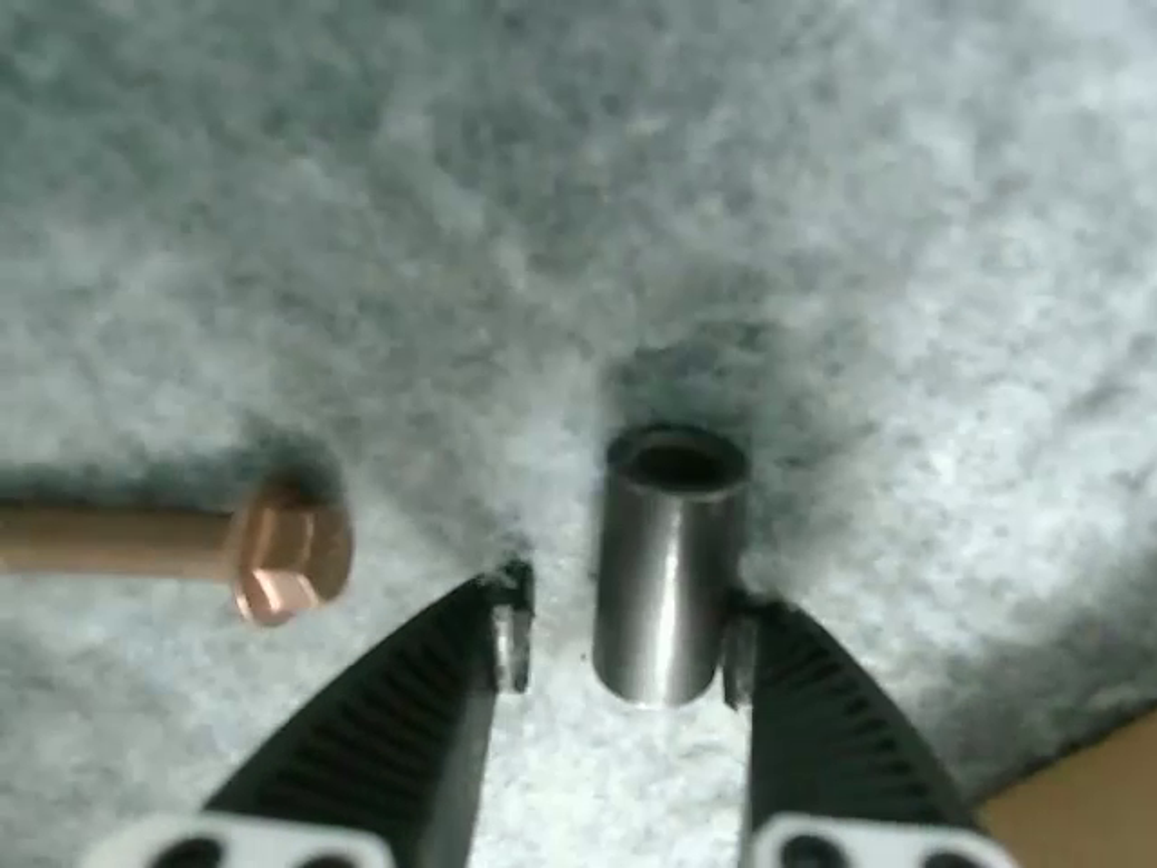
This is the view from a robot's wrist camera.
Q1. Jaw opening for the sleeve? A rough figure will do. Reply in plain English.
A1. Width-wise, the sleeve comes in at 18 millimeters.

Q2. The sleeve, length end to end? A rough figure will do. Reply in plain English.
A2. In the real world, the longest dimension of the sleeve is about 37 millimeters.

Q3. please estimate depth for the sleeve
A rough figure will do. Reply in plain English.
A3. From where the picture was taken, the sleeve is about 94 millimeters away.

